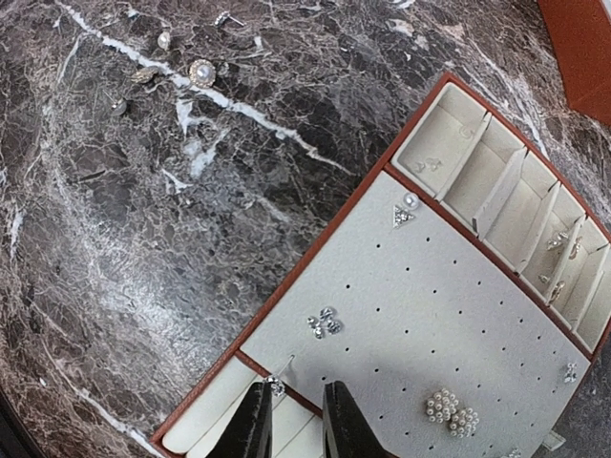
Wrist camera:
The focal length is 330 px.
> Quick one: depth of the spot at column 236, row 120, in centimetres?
14.9
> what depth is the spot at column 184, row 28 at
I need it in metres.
0.158
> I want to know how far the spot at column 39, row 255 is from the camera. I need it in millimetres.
141
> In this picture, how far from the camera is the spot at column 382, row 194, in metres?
0.118
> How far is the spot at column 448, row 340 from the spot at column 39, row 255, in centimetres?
20.3
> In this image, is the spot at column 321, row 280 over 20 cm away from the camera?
no
